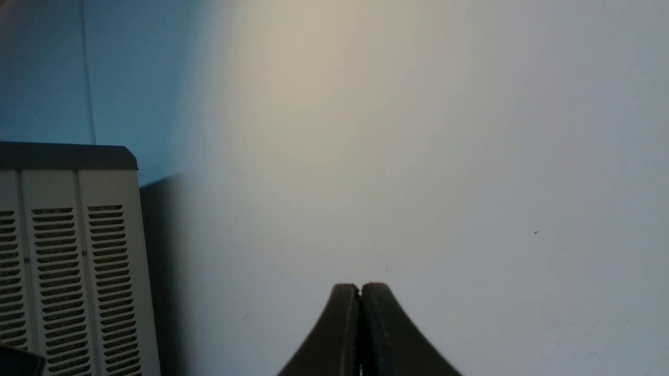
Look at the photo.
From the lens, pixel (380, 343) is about 8.6 cm away.
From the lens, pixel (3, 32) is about 71.1 cm away.
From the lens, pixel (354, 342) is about 8.9 cm away.
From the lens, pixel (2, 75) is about 71.8 cm away.
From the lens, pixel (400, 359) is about 8.0 cm away.
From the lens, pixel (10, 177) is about 45.0 cm away.
